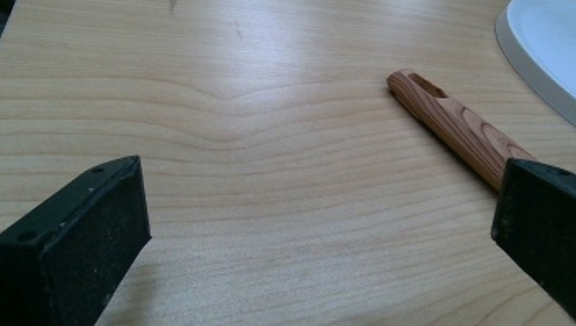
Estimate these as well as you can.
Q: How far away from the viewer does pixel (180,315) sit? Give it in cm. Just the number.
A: 10.1
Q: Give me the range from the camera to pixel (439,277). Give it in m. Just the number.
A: 0.127
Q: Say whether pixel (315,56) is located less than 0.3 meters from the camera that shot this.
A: Yes
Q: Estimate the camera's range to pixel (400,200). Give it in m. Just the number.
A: 0.145
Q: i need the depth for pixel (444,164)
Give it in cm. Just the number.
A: 16.4
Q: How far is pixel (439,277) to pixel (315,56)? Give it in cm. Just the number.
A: 12.5
